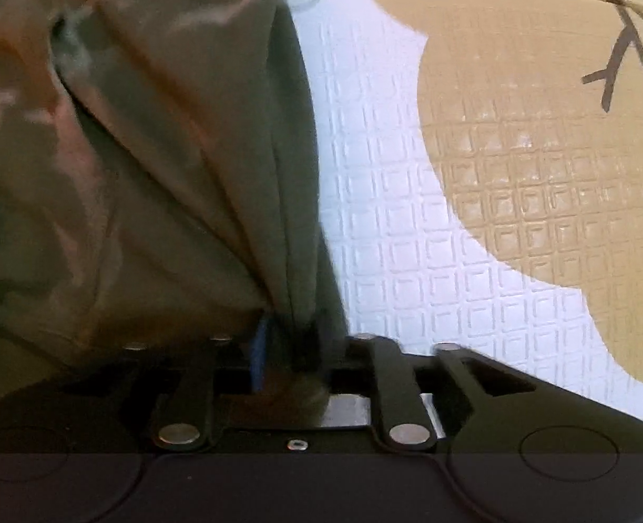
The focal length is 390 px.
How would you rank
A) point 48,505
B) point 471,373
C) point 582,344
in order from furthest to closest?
point 582,344 > point 471,373 > point 48,505

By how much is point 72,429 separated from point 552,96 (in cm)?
25.0

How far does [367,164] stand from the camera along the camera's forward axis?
192 millimetres

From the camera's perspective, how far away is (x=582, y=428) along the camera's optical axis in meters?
0.051

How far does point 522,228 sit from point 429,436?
0.527 feet

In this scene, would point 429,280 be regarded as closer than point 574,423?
No

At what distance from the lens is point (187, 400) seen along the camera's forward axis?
0.209 feet

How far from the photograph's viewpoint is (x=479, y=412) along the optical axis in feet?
0.197

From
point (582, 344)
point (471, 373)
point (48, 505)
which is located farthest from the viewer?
point (582, 344)

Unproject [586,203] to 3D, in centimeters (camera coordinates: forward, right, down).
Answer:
(18.1, 14.8, -2.9)

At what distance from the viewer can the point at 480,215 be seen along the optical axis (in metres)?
0.186

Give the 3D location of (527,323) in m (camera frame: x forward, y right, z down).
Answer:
(0.182, 0.107, 0.034)

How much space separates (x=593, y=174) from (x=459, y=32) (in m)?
0.113

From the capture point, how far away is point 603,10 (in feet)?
0.587

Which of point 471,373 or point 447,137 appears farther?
point 447,137

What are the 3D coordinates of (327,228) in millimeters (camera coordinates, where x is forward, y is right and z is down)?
(192, 3, -16)

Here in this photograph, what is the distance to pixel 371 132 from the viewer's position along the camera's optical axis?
192 millimetres

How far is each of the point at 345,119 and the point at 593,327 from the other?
0.590ft

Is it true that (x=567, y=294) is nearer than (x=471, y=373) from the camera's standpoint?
No

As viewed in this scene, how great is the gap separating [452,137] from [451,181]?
24mm

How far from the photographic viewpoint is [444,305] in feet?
0.611

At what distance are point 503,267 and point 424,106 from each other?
9.3 centimetres

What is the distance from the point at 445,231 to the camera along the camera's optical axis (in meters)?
0.188
